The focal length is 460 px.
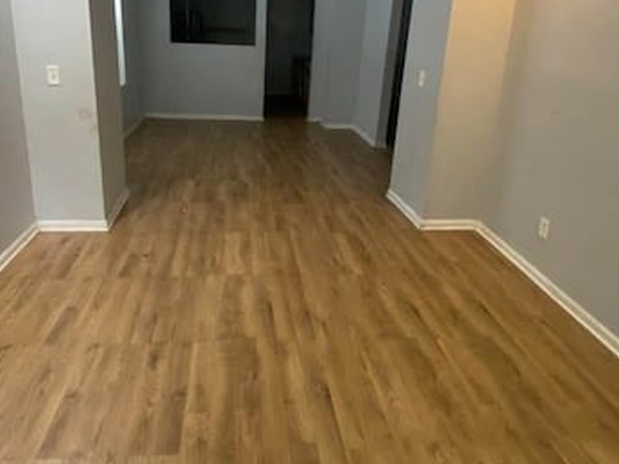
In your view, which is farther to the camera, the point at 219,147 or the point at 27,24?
the point at 219,147

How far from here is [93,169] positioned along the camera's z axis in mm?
2913

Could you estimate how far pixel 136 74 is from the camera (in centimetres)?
599

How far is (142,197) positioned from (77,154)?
896 millimetres

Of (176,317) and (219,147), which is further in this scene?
(219,147)

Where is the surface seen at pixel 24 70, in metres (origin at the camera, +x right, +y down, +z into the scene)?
(-1.76, -0.99, 2.55)

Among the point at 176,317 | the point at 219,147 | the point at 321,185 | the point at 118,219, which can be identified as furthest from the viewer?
the point at 219,147

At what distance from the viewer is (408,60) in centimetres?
351

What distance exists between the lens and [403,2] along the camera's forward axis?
5.13 m

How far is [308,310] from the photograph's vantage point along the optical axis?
2465mm

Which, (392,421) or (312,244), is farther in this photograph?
(312,244)

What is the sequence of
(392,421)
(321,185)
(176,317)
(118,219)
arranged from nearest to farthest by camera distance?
(392,421)
(176,317)
(118,219)
(321,185)

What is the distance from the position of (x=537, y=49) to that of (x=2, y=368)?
3.22m

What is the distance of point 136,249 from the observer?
114 inches

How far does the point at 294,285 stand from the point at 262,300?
0.23 meters

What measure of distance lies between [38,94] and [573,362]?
3.22m

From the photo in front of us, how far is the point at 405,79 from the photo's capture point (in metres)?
3.58

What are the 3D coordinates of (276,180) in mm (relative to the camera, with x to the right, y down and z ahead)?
(-333, -530, 4353)

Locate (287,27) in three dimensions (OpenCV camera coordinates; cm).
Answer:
(-43, -382, 797)

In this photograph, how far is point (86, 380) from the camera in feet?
6.25

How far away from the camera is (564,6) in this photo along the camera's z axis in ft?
8.15

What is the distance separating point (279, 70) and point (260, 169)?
15.0ft

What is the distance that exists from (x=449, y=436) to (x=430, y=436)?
72mm
